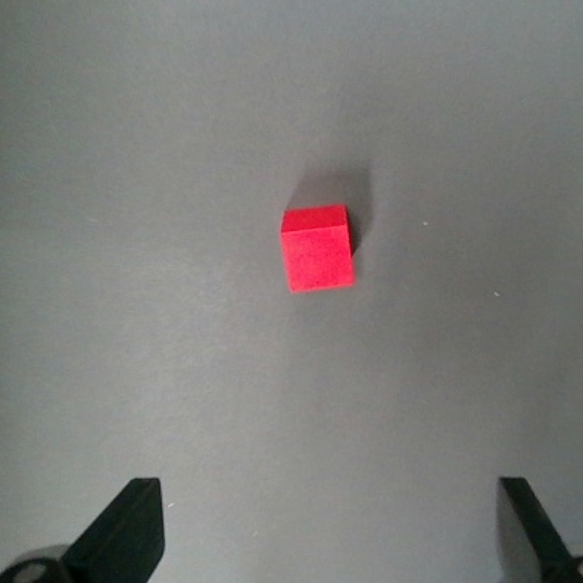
What's the grasp width for the red cube (inches)? Reply in plain English. Answer: The span of the red cube from edge to edge is 1.4 in.
What depth does the camera see the red cube at (inches)? Reply in plain English. Answer: The red cube sits 11.7 in from the camera.
